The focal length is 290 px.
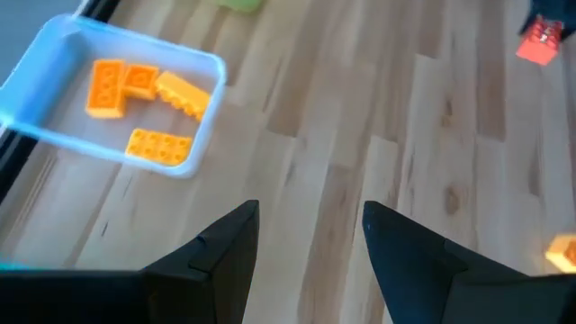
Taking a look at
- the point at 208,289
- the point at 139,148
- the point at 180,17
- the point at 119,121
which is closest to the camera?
the point at 208,289

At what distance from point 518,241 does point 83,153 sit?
502mm

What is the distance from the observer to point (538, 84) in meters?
0.407

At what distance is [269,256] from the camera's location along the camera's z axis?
0.993 feet

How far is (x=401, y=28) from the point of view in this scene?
1.362 ft

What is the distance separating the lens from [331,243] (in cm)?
31.3

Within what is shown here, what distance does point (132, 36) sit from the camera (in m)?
0.292

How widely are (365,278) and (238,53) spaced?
309 millimetres

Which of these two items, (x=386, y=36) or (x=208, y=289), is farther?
(x=386, y=36)

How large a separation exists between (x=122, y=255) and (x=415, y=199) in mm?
320

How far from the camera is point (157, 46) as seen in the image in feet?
0.970

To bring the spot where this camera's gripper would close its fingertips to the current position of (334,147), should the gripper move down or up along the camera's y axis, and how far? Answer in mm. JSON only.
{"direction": "up", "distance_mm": 40}

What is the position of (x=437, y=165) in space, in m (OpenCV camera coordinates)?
(0.180, 0.000, 0.354)

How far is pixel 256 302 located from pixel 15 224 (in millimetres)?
253

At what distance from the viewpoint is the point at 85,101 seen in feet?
1.088

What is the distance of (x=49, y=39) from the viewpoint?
29.3 centimetres

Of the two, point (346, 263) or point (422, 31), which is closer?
point (346, 263)

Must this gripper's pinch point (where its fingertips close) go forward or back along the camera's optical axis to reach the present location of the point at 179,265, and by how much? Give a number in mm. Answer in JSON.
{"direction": "back", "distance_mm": 49}

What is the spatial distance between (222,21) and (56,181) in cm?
27.5

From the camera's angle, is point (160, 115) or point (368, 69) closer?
point (160, 115)

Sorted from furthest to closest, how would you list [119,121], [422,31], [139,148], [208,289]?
[422,31], [119,121], [139,148], [208,289]

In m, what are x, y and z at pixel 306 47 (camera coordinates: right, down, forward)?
(0.022, -0.157, 0.389)

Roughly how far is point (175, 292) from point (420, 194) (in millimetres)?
343

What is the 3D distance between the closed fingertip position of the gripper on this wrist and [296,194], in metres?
0.217

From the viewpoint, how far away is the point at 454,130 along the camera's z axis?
1.217ft

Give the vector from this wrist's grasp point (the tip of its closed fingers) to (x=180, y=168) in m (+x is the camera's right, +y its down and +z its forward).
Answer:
(-0.111, -0.015, 0.160)

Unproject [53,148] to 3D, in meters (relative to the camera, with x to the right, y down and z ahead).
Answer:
(-0.257, -0.017, 0.314)
